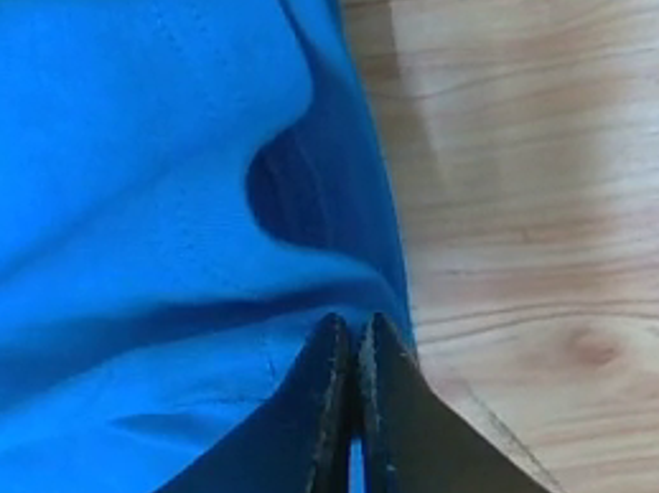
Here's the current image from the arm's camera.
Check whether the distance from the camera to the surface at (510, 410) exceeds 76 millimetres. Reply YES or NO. YES
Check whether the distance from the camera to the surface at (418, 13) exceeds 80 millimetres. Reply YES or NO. YES
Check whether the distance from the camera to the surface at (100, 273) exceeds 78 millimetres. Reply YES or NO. YES
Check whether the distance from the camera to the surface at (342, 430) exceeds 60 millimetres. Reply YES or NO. YES
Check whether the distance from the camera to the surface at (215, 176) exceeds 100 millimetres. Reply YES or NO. YES
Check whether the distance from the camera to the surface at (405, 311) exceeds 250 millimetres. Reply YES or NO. NO
